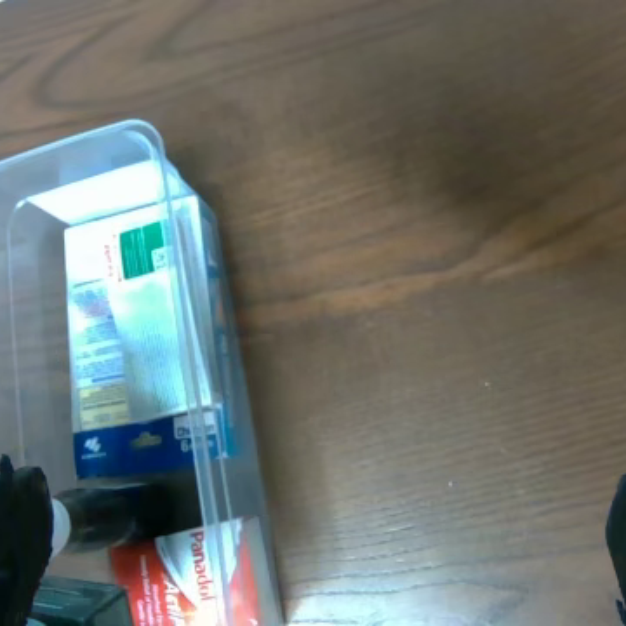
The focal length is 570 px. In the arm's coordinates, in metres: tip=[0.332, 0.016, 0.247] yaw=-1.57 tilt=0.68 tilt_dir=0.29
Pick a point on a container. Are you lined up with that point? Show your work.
Container: pixel (99, 174)
Where the gripper would land, going straight down: (425, 459)
Offset right in the picture ≈ -0.187 m
Offset up in the picture ≈ 0.169 m
Picture right, in the arm's axes = (cos(yaw), sin(yaw)) = (cos(-1.57), sin(-1.57)) = (0.001, -1.000)
Picture up, in the arm's axes = (-sin(yaw), cos(yaw)) = (1.000, 0.001)
Move = offset right * picture right + offset up * picture up = -0.187 * (0.001, -1.000) + 0.169 * (1.000, 0.001) = (0.169, 0.187) m
New position = tip + move = (0.332, 0.016) + (0.169, 0.187) = (0.501, 0.203) m
Distance to move = sqrt(0.169^2 + 0.187^2) = 0.252 m
Lined up (within 0.02 m)? 0.252 >= 0.02, so no
